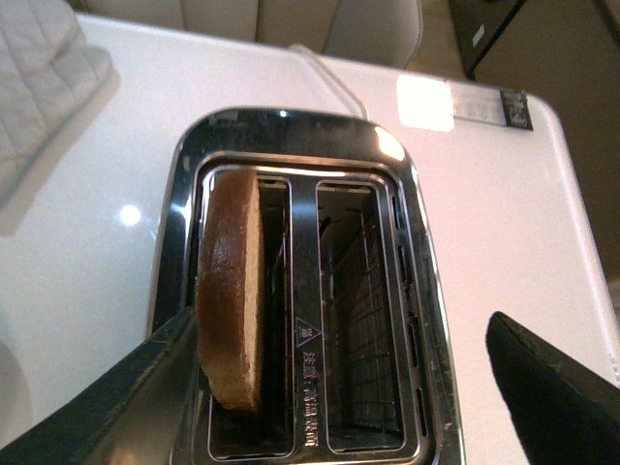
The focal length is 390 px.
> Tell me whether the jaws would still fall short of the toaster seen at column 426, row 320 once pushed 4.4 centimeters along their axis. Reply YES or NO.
YES
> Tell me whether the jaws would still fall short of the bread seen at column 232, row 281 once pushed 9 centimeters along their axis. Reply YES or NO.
NO
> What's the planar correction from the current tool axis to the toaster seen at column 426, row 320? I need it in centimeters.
6.0 centimeters to the right and 8.5 centimeters down
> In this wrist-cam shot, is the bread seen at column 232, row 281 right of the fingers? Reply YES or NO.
NO
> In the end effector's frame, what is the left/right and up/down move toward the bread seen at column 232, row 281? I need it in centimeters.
3.8 centimeters to the left and 2.2 centimeters down
